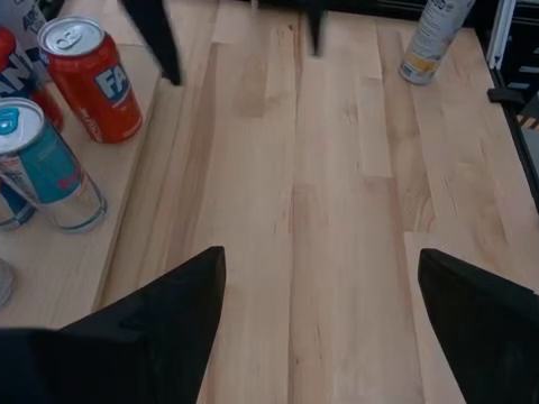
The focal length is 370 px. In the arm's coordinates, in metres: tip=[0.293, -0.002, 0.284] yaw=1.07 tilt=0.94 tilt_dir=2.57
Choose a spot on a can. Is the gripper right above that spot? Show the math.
Can: at (8, 134)
Going straight down, the gripper lands at: (283, 390)
Error right in the picture ~ -0.210 m
Error up in the picture ~ 0.143 m
Picture right, in the arm's axes = (cos(yaw), sin(yaw)) = (cos(1.07), sin(1.07)) = (0.480, 0.877)
Picture up, in the arm's axes = (-sin(yaw), cos(yaw)) = (-0.877, 0.480)
Move = error right * picture right + error up * picture up = -0.210 * (0.480, 0.877) + 0.143 * (-0.877, 0.480) = (-0.226, -0.116) m
Target = tip + move = (0.293, -0.002) + (-0.226, -0.116) = (0.067, -0.118) m
Distance to move = sqrt((-0.226)**2 + (-0.116)**2) = 0.254 m
Lined up (within 0.02 m)? 0.254 >= 0.02, so no
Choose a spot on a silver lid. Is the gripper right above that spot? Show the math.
Silver lid: at (70, 37)
Going straight down, the gripper lands at: (283, 390)
Error right in the picture ~ -0.209 m
Error up in the picture ~ 0.266 m
Picture right, in the arm's axes = (cos(yaw), sin(yaw)) = (cos(1.07), sin(1.07)) = (0.480, 0.877)
Picture up, in the arm's axes = (-sin(yaw), cos(yaw)) = (-0.877, 0.480)
Move = error right * picture right + error up * picture up = -0.209 * (0.480, 0.877) + 0.266 * (-0.877, 0.480) = (-0.334, -0.056) m
Target = tip + move = (0.293, -0.002) + (-0.334, -0.056) = (-0.041, -0.058) m
Distance to move = sqrt((-0.334)**2 + (-0.056)**2) = 0.339 m
Lined up (within 0.02 m)? 0.339 >= 0.02, so no
